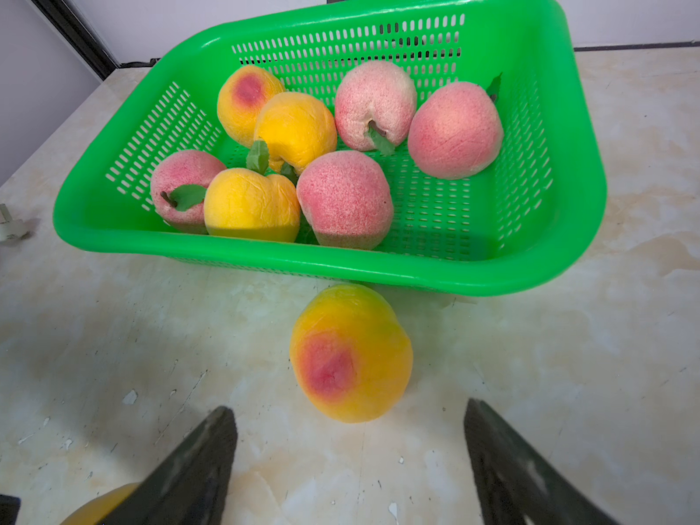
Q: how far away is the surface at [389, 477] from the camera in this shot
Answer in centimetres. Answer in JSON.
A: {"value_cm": 19.1}
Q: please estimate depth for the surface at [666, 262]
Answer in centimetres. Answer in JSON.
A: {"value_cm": 20.9}
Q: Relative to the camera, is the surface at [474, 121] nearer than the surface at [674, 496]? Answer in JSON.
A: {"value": false}
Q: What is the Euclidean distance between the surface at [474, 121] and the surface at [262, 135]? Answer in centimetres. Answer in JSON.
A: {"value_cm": 17.9}
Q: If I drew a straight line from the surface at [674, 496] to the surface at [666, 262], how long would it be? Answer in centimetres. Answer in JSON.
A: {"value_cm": 13.6}
